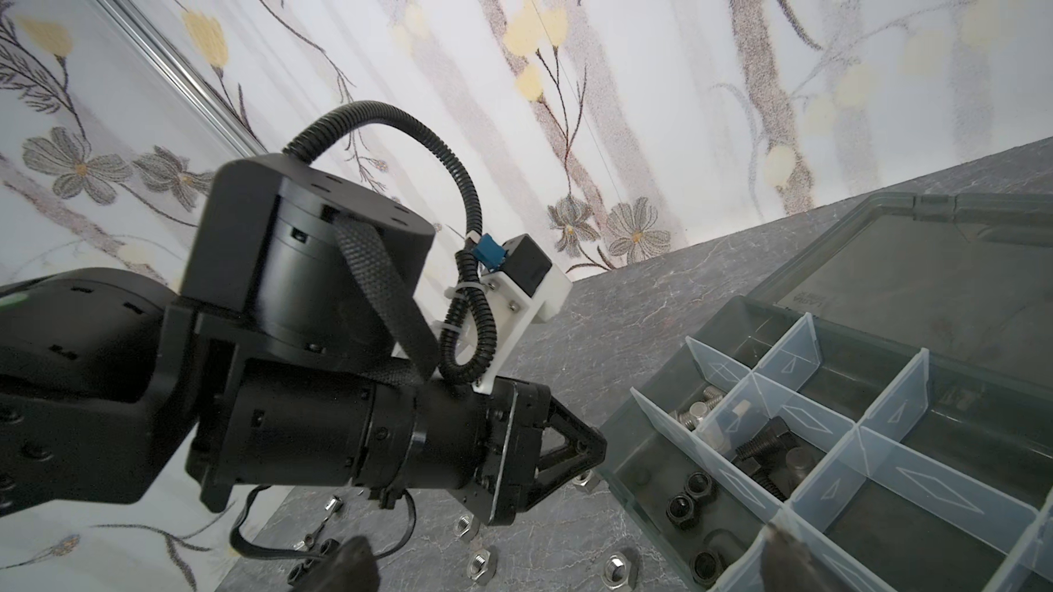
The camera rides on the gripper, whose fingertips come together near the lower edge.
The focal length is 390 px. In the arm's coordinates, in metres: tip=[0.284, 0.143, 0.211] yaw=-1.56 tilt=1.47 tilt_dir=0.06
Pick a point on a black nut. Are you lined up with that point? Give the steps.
Black nut: pixel (682, 508)
Where the gripper would land if it went straight down: below the image
Error right in the image ~ -0.010 m
Error up in the image ~ 0.127 m
Image right, in the arm's axes = (cos(yaw), sin(yaw)) = (cos(-1.56), sin(-1.56)) = (0.011, -1.000)
Image up, in the arm's axes = (-sin(yaw), cos(yaw)) = (1.000, 0.011)
Move = error right * image right + error up * image up = -0.010 * (0.011, -1.000) + 0.127 * (1.000, 0.011) = (0.127, 0.011) m
New position = tip + move = (0.284, 0.143) + (0.127, 0.011) = (0.411, 0.154) m
Length of the move = sqrt(0.127**2 + 0.011**2) = 0.127 m
Lined up (within 0.02 m)? 0.127 >= 0.02, so no
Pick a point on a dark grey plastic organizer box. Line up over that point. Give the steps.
Dark grey plastic organizer box: pixel (949, 505)
Where the gripper would land if it went straight down: below the image
Error right in the image ~ 0.127 m
Error up in the image ~ 0.070 m
Image right, in the arm's axes = (cos(yaw), sin(yaw)) = (cos(-1.56), sin(-1.56)) = (0.011, -1.000)
Image up, in the arm's axes = (-sin(yaw), cos(yaw)) = (1.000, 0.011)
Move = error right * image right + error up * image up = 0.127 * (0.011, -1.000) + 0.070 * (1.000, 0.011) = (0.071, -0.126) m
New position = tip + move = (0.284, 0.143) + (0.071, -0.126) = (0.355, 0.017) m
Length of the move = sqrt(0.071**2 + (-0.126)**2) = 0.145 m
Lined up before the move (within 0.02 m)? 0.145 >= 0.02, so no
